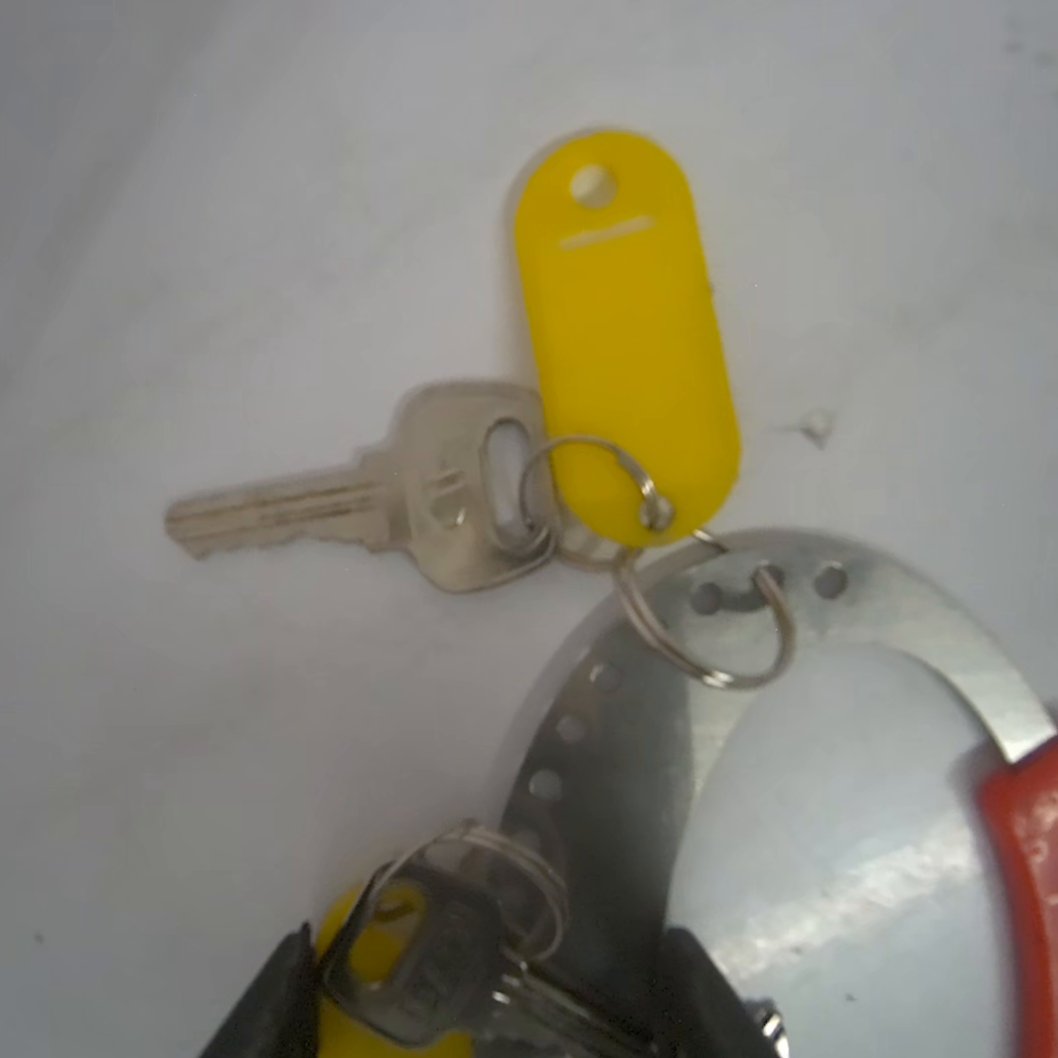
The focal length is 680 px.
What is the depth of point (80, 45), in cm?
8.8
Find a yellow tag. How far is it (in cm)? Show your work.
Location: (616, 287)
Endpoints: (536, 356), (715, 322)
Span in pixels = √((715 - 536)² + (356 - 322)²) = 182 px
Actual span ≈ 2.2 cm
Distance from the camera = focal length × actual span / span in pixels = 680 × 2.2 / 182 = 8.2 cm
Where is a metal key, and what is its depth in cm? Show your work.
Location: (415, 496)
Endpoints: (166, 514), (518, 481)
Span in pixels = √((518 - 166)² + (514 - 481)²) = 354 px
Actual span ≈ 4.9 cm
Distance from the camera = focal length × actual span / span in pixels = 680 × 4.9 / 354 = 9.4 cm
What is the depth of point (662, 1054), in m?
0.092
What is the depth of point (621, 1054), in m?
0.095
